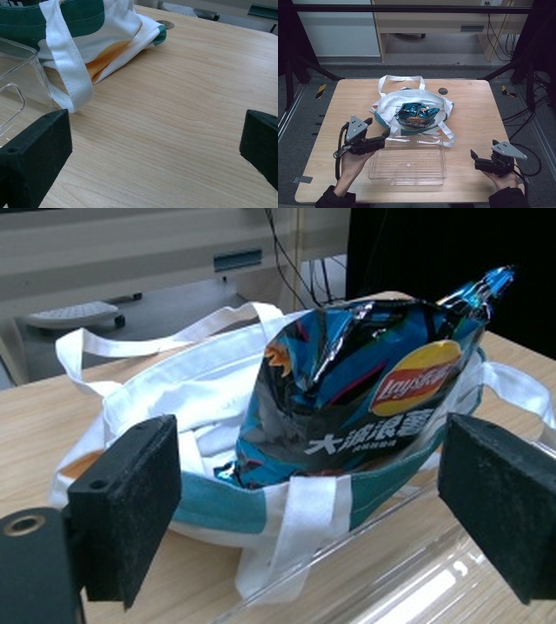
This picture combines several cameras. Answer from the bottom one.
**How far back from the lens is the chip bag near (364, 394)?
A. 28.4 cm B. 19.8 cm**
B

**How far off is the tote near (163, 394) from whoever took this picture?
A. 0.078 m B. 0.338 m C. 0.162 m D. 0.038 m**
B

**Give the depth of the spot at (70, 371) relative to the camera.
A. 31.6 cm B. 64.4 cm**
A

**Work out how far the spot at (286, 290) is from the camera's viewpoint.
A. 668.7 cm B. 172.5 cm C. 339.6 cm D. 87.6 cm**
B

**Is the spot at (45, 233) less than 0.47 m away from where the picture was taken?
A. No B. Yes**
A

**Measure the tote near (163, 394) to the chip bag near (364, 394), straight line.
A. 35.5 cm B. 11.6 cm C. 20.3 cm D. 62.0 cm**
C

